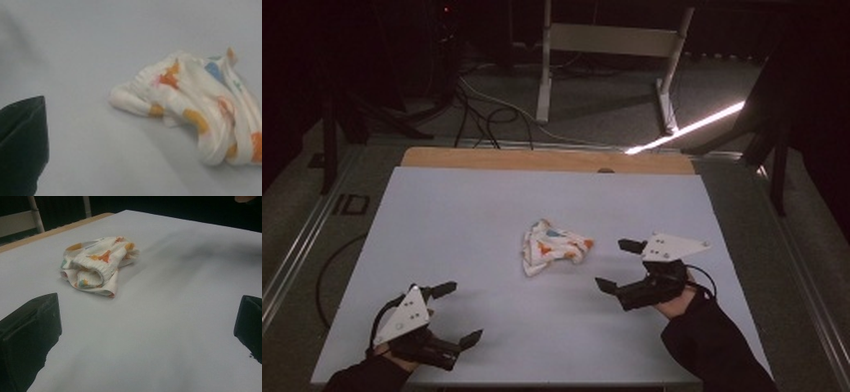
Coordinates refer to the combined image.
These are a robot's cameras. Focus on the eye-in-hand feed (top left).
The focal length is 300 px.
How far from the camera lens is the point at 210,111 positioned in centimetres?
22.8

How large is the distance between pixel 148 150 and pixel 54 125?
91 mm

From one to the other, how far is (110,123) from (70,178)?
0.205 ft

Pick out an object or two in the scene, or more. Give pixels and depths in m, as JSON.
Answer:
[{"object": "garment", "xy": [205, 107], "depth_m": 0.230}]

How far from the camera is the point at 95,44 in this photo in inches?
14.38

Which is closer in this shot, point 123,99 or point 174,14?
point 123,99

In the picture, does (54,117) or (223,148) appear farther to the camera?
(54,117)

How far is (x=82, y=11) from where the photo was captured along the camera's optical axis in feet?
1.380

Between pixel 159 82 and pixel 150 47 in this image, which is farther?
pixel 150 47

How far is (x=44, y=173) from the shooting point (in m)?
0.249

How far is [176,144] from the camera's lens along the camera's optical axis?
0.263 meters

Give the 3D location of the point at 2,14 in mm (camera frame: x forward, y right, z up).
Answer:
(422, -180, 117)

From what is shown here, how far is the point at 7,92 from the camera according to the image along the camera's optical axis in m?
0.314

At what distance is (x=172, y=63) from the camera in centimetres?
27.8

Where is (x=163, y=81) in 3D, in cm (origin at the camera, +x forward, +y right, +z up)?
(26.0, 2.9, 1.4)

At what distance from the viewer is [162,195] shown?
0.760ft

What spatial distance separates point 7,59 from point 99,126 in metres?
0.153

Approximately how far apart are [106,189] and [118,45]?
0.605 feet
